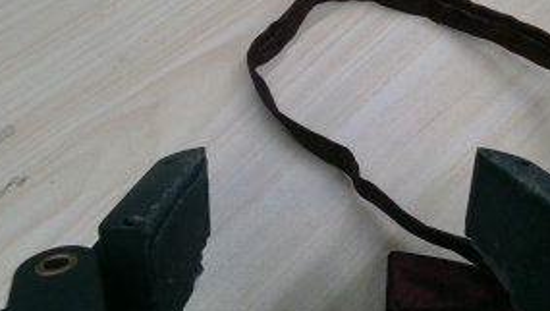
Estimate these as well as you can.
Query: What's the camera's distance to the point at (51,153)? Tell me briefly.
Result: Depth: 177mm.
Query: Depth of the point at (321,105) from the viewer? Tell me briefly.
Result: 174mm or so.
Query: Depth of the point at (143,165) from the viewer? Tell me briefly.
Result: 170mm.
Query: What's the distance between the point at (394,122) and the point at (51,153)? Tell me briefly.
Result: About 141mm apart.
